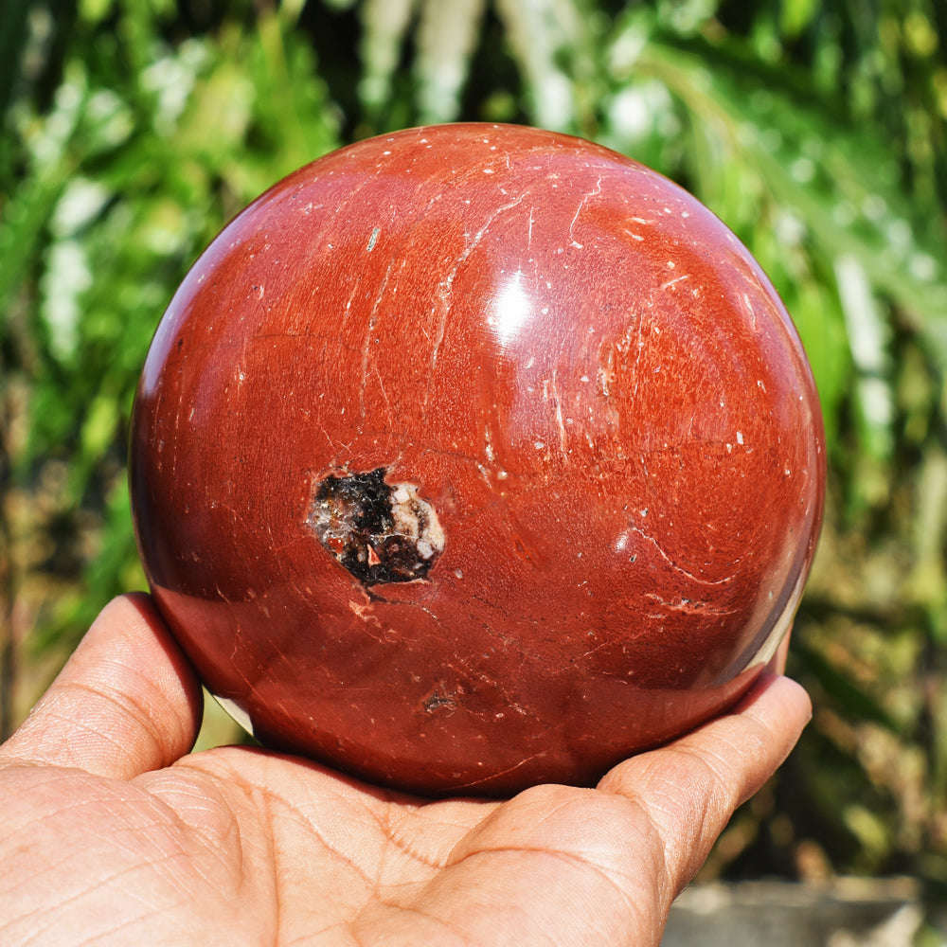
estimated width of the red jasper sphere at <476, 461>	10.5 cm
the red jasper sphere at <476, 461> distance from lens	25.0 cm
